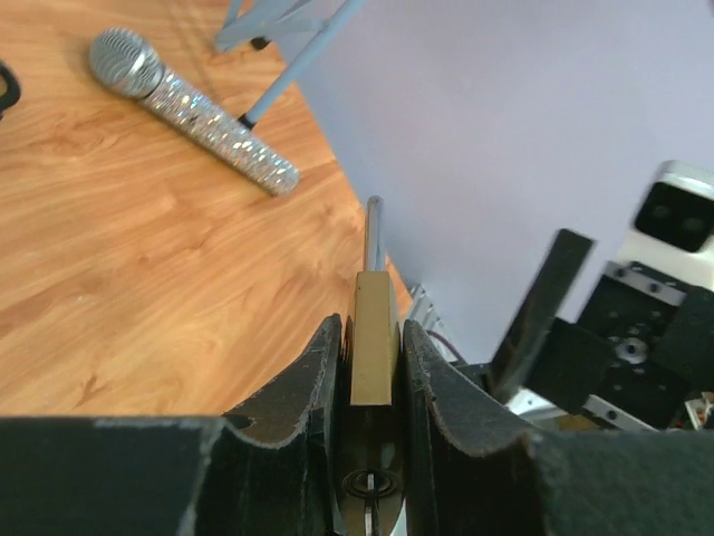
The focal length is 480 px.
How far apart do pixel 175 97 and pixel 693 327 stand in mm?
431

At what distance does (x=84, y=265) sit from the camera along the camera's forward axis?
13.74 inches

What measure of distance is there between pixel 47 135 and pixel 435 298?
2.094 ft

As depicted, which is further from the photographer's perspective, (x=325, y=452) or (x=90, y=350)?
(x=90, y=350)

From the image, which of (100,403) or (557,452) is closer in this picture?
(557,452)

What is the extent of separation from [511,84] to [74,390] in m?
0.638

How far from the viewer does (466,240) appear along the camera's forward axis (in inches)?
31.26

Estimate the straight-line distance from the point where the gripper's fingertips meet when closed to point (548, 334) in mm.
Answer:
178

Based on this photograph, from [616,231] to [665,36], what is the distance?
0.267 meters

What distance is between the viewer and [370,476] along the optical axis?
0.102 metres

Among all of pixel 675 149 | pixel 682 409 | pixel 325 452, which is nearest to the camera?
pixel 325 452

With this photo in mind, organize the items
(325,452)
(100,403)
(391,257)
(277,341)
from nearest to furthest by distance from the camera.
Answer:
(325,452) < (100,403) < (277,341) < (391,257)

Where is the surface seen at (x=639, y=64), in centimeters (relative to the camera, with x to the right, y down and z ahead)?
(37.2, -26.8, 61.4)

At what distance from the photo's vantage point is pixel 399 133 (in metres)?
0.758

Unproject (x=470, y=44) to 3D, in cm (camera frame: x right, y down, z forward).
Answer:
(16.0, -31.6, 67.3)

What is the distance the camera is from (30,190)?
0.335 meters

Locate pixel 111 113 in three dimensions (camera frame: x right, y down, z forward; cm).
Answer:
(-20.7, -13.1, 41.5)

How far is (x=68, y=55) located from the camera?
40.0 centimetres

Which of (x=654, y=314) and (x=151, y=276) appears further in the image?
(x=151, y=276)

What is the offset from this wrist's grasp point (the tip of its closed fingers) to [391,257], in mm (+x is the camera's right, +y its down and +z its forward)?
(56, -37, 704)

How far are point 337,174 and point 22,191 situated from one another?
0.455 meters

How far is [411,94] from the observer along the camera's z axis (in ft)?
2.386

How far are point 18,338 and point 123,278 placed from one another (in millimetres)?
86

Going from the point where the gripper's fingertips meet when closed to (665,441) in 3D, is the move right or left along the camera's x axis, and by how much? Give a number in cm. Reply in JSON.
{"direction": "right", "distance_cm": 1.7}

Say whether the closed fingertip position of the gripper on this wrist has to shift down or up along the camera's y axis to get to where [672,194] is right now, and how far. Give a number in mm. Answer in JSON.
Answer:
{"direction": "up", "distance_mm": 60}

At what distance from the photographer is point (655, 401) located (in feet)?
0.887

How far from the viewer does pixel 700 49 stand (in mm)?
586
